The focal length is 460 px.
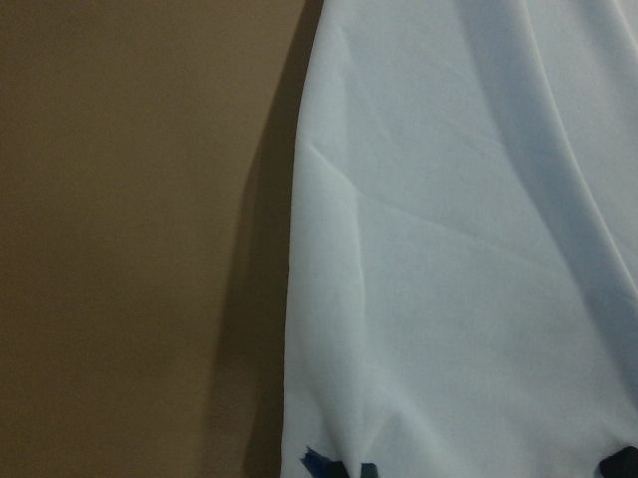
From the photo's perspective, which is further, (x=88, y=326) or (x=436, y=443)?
(x=436, y=443)

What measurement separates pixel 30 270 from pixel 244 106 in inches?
4.06

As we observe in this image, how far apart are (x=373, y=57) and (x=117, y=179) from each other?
0.129 meters

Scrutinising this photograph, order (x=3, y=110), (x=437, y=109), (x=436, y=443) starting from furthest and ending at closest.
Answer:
1. (x=437, y=109)
2. (x=436, y=443)
3. (x=3, y=110)

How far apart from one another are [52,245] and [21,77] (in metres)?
0.063

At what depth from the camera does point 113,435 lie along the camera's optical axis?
0.543 feet

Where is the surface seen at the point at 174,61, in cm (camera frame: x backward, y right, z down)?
(-18.9, -5.9, -7.4)

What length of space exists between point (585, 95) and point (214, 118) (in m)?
0.214

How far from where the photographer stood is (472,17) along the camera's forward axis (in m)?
0.243

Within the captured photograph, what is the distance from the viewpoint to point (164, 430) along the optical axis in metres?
0.171

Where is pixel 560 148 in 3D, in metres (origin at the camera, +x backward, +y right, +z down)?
(-0.256, 0.133, -0.051)

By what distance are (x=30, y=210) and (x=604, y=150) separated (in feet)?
0.952

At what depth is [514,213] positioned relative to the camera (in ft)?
0.785

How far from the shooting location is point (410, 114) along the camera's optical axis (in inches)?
8.83

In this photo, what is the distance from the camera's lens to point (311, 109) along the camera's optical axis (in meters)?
0.206

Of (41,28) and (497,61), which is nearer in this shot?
(41,28)

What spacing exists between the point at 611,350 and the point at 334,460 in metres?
0.180

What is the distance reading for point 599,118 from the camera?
10.60 inches

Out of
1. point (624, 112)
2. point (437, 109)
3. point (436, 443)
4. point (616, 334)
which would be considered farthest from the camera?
point (624, 112)

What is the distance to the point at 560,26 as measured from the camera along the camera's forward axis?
0.876ft

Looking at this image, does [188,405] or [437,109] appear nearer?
[188,405]

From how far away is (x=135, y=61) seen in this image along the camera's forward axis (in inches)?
7.22

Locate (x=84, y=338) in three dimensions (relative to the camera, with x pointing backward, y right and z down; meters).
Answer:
(-0.166, -0.084, 0.035)
